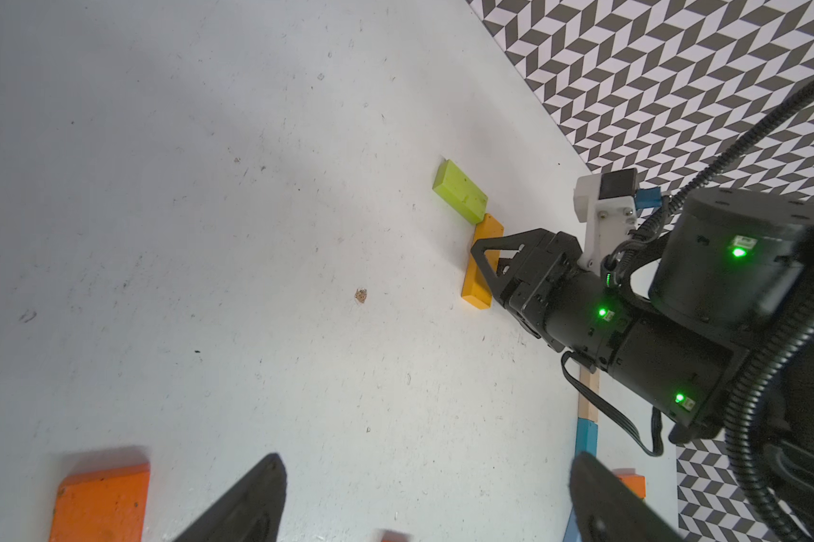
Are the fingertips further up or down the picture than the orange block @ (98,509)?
The fingertips are further up in the picture.
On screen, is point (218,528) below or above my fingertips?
Point (218,528) appears below the fingertips in the image.
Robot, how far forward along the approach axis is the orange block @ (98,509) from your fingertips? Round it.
Roughly 0.02 meters ahead of the tips.
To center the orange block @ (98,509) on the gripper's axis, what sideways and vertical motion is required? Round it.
Go 0.14 meters left and 0.06 meters down.
